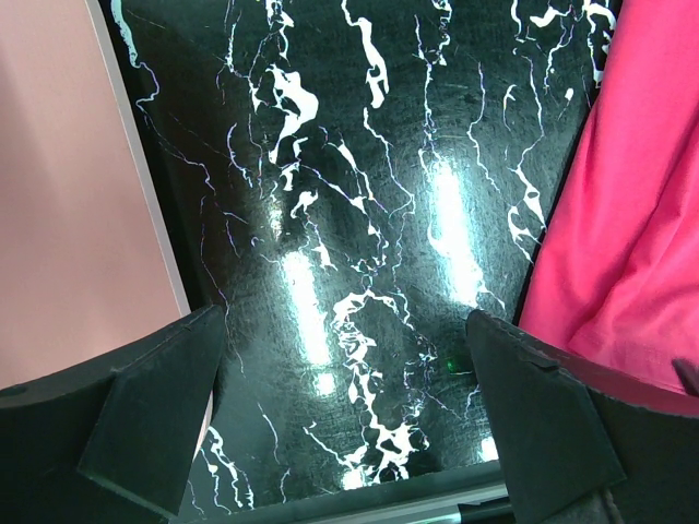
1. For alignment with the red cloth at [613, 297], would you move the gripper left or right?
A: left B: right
B: right
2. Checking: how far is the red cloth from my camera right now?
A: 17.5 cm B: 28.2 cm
B: 28.2 cm
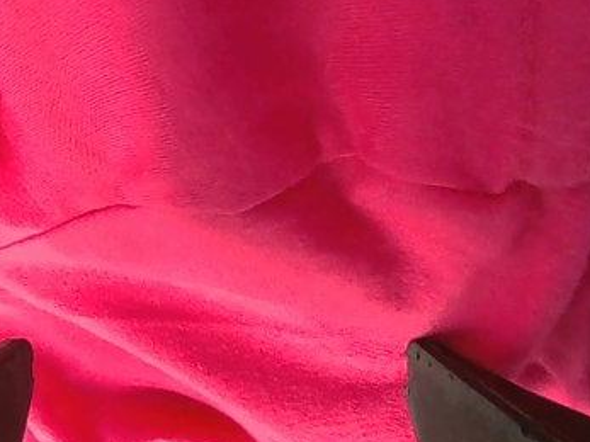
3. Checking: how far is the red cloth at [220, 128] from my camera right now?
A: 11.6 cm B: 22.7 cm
A: 11.6 cm
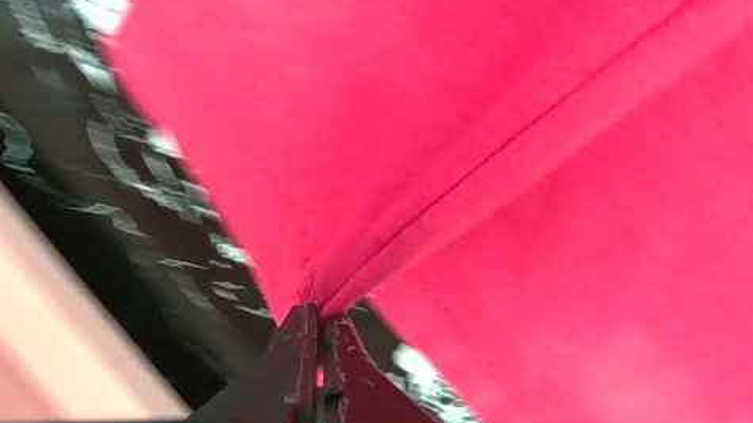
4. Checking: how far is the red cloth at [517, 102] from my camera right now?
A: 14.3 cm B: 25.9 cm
A: 14.3 cm
